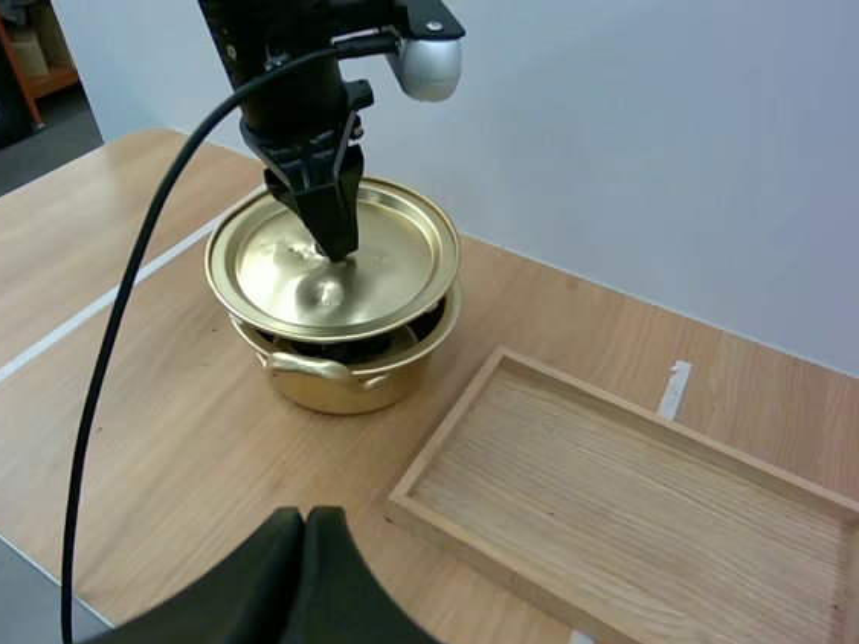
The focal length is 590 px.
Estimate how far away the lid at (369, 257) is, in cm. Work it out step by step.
Real size ≈ 16.7 cm
Opposite edges: (209, 279), (458, 246)
Apparent size = √((458 - 209)² + (279 - 246)²) = 251 px
Distance = focal length · real size / apparent size = 590 · 16.7 / 251 = 39.3 cm
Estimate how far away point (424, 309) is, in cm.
36.0
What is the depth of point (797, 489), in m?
0.374
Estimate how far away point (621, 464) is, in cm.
39.8
